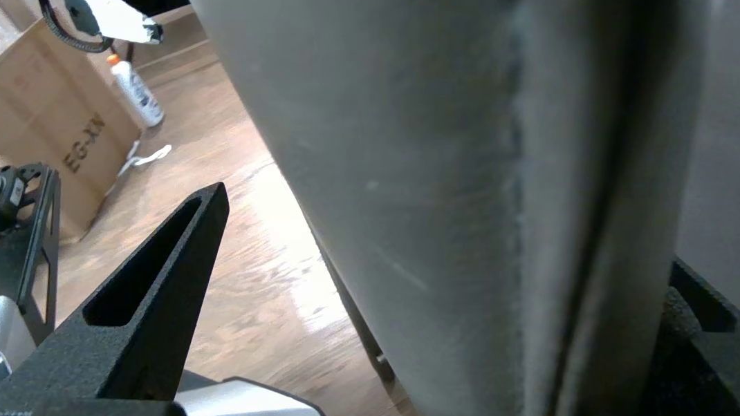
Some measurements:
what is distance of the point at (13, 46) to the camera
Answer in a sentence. The point at (13, 46) sits 103.3 centimetres from the camera.
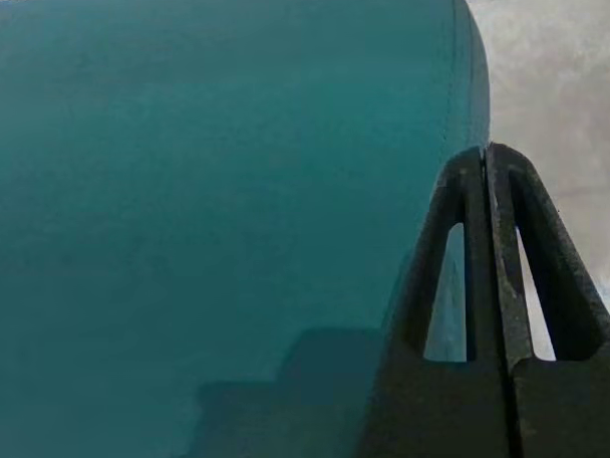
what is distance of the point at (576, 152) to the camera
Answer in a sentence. The point at (576, 152) sits 97.1 centimetres from the camera.
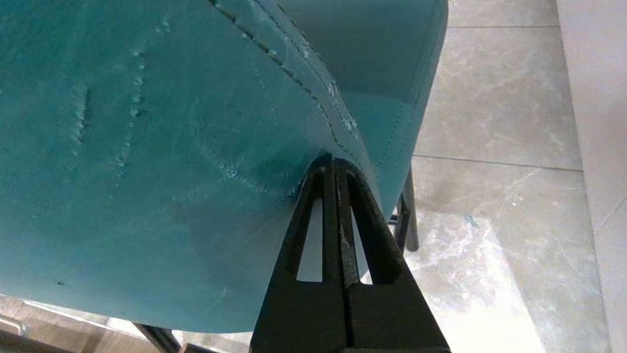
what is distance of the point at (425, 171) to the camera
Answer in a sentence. The point at (425, 171) sits 94.0 centimetres from the camera.
